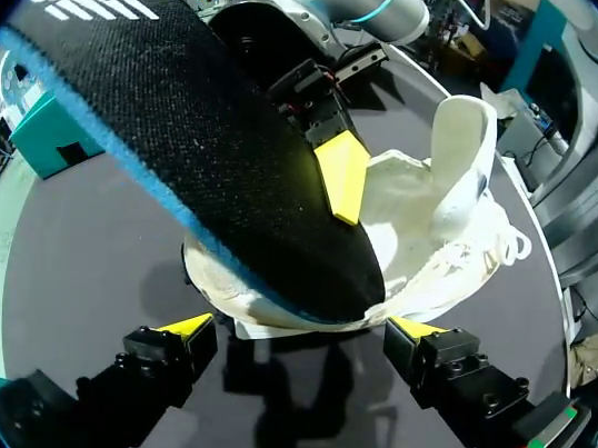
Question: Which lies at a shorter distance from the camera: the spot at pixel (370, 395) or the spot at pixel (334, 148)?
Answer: spot at pixel (334, 148)

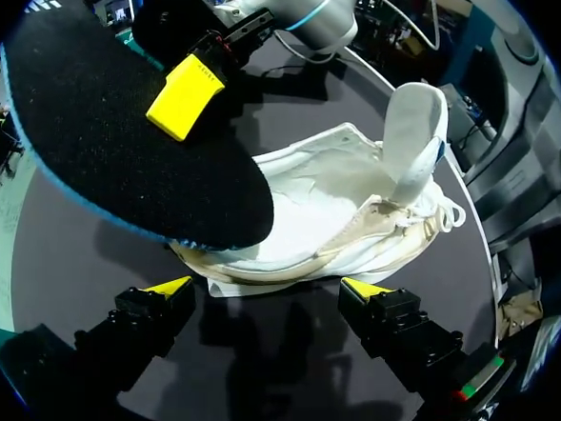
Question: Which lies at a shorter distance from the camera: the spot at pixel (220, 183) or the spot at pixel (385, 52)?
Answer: spot at pixel (220, 183)

